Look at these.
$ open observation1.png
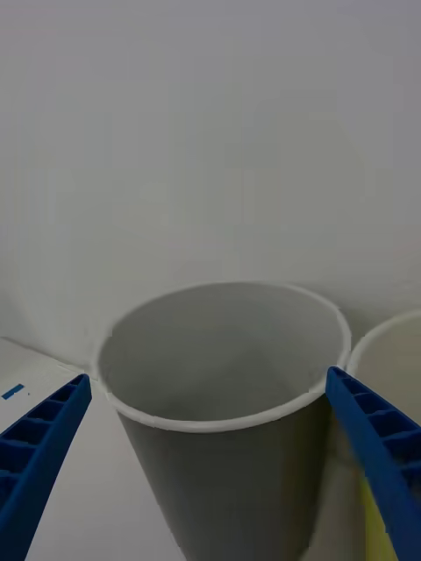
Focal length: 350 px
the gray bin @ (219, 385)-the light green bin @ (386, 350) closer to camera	the light green bin
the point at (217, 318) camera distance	0.381 m
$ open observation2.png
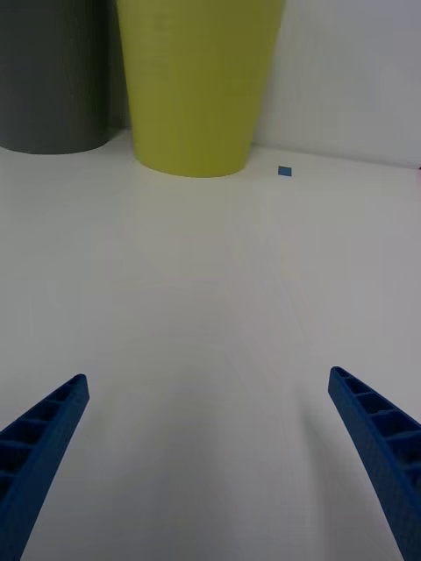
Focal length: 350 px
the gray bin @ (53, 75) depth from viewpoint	0.394 m
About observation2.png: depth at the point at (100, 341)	0.208 m
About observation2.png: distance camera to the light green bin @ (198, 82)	0.361 m
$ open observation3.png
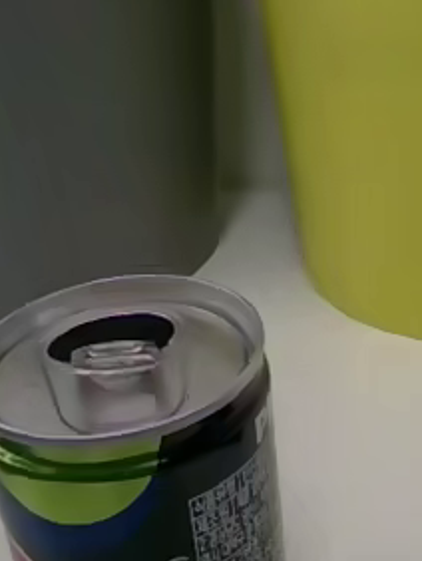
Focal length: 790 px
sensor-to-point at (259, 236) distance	0.432 m
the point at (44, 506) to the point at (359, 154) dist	0.208 m
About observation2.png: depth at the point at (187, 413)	0.176 m
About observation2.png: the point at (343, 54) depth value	0.473 m
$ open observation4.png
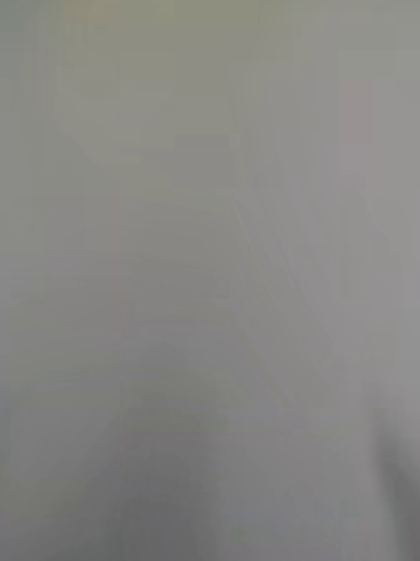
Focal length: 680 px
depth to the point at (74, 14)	0.369 m
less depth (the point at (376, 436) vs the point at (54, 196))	the point at (376, 436)
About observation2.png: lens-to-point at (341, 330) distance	0.237 m
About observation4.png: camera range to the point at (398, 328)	0.223 m
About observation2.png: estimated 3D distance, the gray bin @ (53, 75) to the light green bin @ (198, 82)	0.174 m
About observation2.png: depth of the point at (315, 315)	0.246 m
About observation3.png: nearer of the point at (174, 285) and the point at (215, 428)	the point at (215, 428)
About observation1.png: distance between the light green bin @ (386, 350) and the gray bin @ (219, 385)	0.194 m
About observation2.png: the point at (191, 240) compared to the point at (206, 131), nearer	the point at (191, 240)
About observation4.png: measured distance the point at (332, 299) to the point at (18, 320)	0.102 m
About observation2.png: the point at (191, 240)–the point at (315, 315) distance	0.129 m
